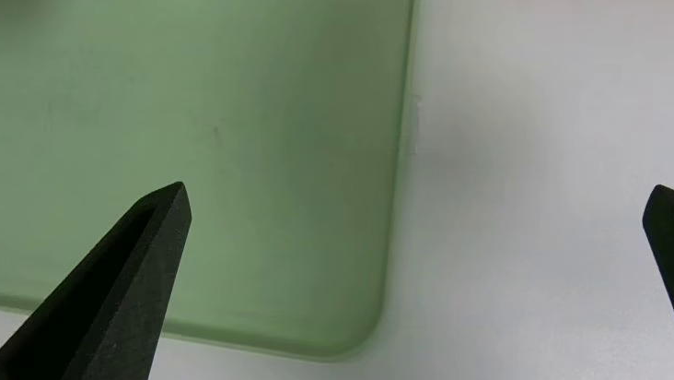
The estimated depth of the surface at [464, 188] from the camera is 299 mm.
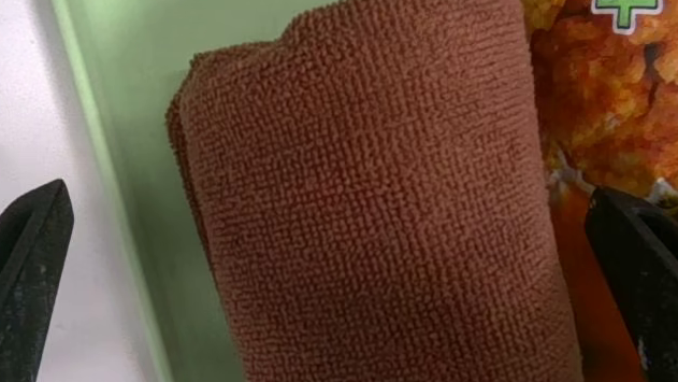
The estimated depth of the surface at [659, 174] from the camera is 128 mm.
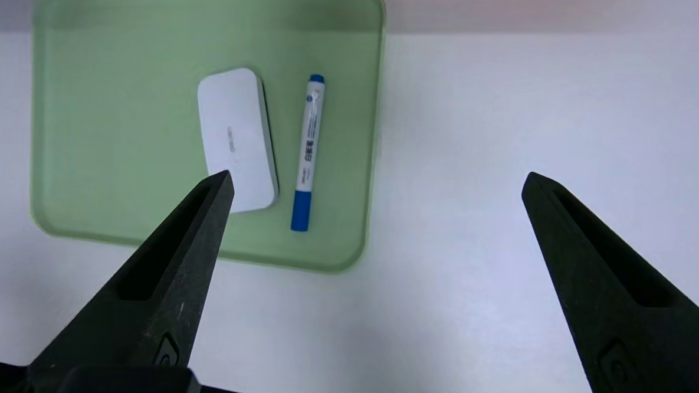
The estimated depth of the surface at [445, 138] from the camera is 345 mm.
